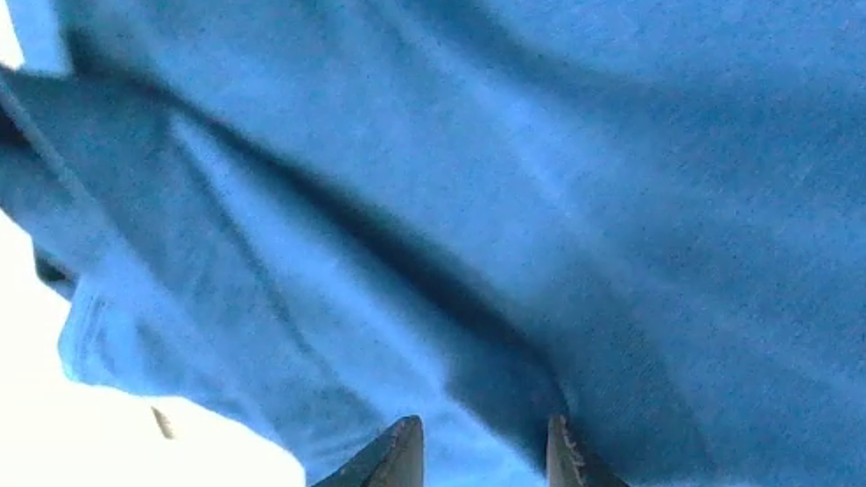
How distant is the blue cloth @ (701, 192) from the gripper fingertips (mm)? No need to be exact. 67
